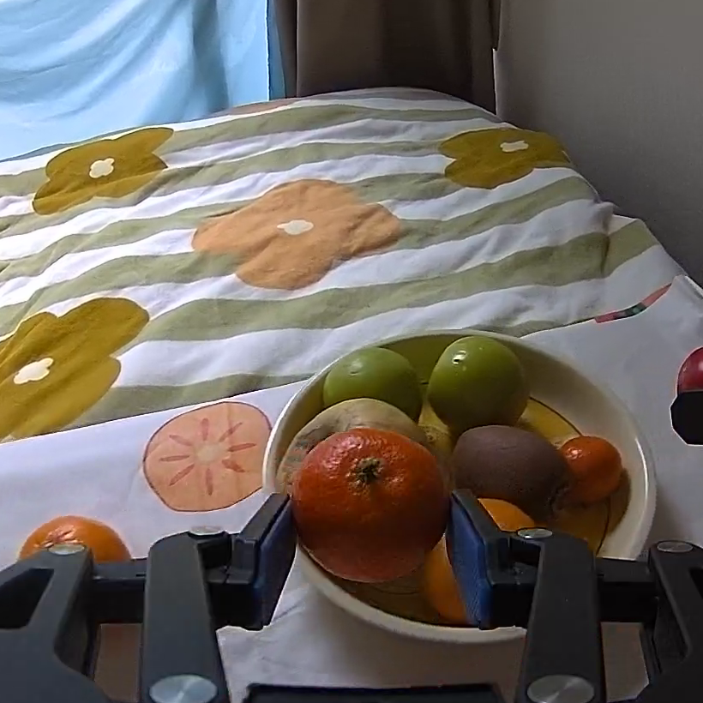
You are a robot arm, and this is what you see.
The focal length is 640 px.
**Question:** quick one: does the mandarin seen at (369,504) move right or left to get to the kiwi seen at (508,465)?
**Answer:** right

**Question:** From the camera's point of view, does the bowl seen at (637,468) need to move closer or farther to get to the mandarin seen at (369,504)?
**Answer:** closer

**Question:** Which direction, right or left, gets the bowl seen at (637,468) over to the kiwi seen at (508,465)?
**Answer:** left

